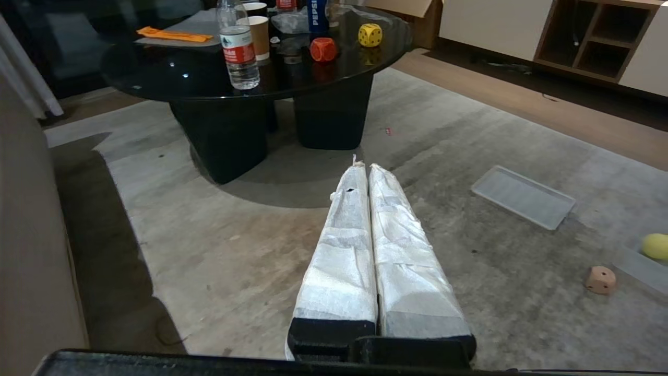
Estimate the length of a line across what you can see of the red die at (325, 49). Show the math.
Real size ~ 6.9 cm
Opposite edges: (310, 49), (336, 49)
Size in pixels = 336 - 310 = 26 px
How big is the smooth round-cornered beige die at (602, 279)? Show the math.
Real size ~ 6.6 cm
Opposite edges: (596, 293), (607, 268)
Size in pixels = sqrt((607 - 596)**2 + (293 - 268)**2) = 27 px
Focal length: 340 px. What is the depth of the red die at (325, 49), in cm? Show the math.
Depth = focal length * real size / size in pixels = 340 * 6.9 / 26 = 90.2 cm
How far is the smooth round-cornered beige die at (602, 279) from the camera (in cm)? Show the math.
Depth = focal length * real size / size in pixels = 340 * 6.6 / 27 = 83.1 cm
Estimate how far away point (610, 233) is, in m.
0.97
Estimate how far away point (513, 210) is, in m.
1.05
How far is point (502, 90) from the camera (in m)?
1.70
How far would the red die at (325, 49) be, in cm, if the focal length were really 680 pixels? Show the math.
Depth = focal length * real size / size in pixels = 680 * 6.9 / 26 = 180.5 cm
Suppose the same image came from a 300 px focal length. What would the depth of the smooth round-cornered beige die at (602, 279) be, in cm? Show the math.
Depth = focal length * real size / size in pixels = 300 * 6.6 / 27 = 73.3 cm
